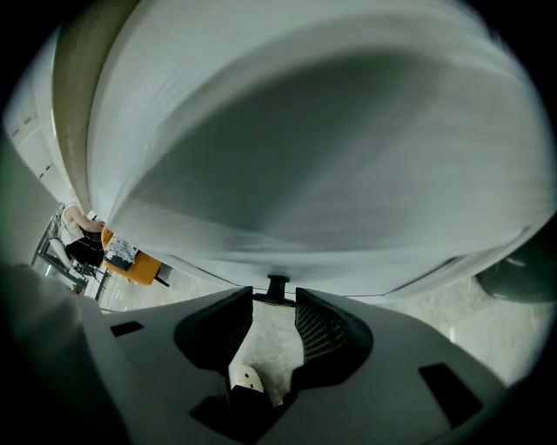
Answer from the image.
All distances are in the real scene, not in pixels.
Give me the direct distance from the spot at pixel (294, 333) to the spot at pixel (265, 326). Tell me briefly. About 136 mm apart.
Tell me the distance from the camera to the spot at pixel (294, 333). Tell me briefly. Around 459 mm.
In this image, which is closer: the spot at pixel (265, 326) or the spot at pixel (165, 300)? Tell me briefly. The spot at pixel (265, 326) is in front.
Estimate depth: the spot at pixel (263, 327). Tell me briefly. It's 506 mm away.
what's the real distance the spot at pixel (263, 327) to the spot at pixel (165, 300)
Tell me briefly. roughly 897 mm
